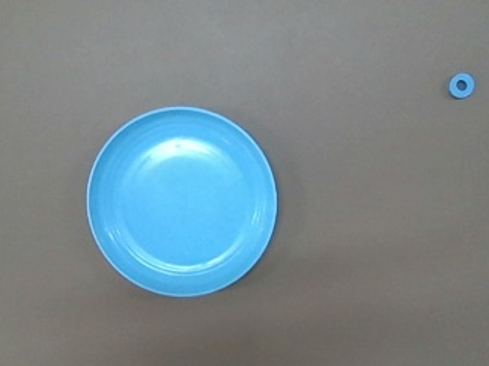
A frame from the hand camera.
Quick check: width of the blue plate in centimetres?
19.5
How far into the scene is the blue plate, counting from the camera in centimetres?
61.7
